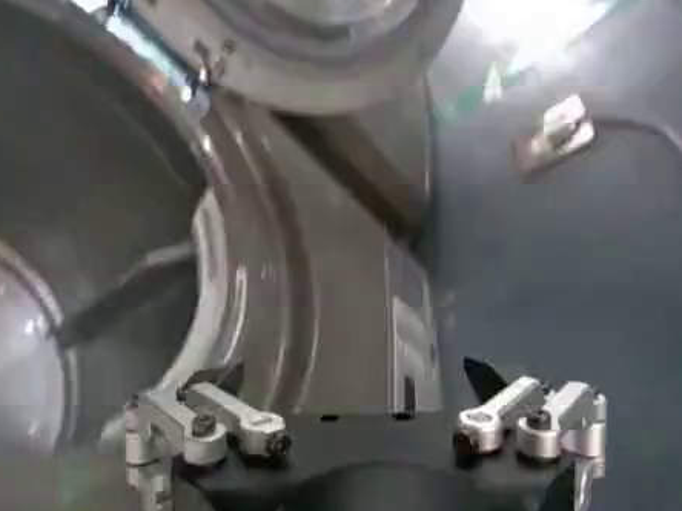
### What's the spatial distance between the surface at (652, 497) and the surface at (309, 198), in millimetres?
488 millimetres

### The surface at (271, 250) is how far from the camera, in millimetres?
568 millimetres

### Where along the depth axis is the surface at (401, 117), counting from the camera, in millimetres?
1021 millimetres

